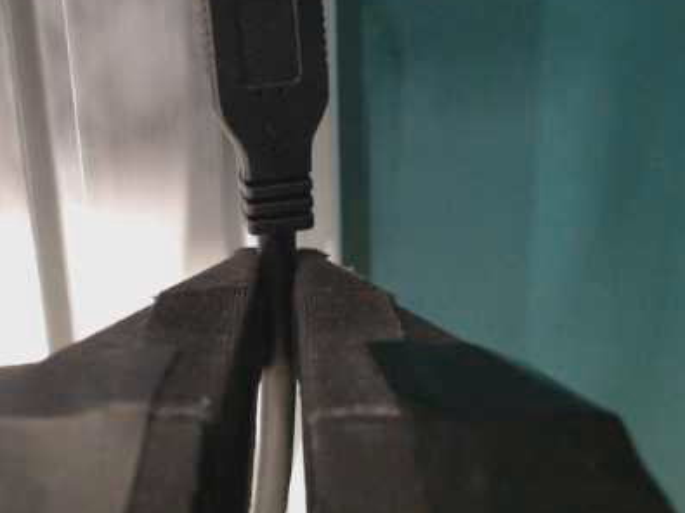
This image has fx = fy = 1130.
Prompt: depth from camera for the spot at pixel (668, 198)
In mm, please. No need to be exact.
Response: 226 millimeters.

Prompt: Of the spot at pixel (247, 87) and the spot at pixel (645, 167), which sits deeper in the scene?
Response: The spot at pixel (645, 167).

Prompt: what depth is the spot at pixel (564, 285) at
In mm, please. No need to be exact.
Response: 228 millimeters.

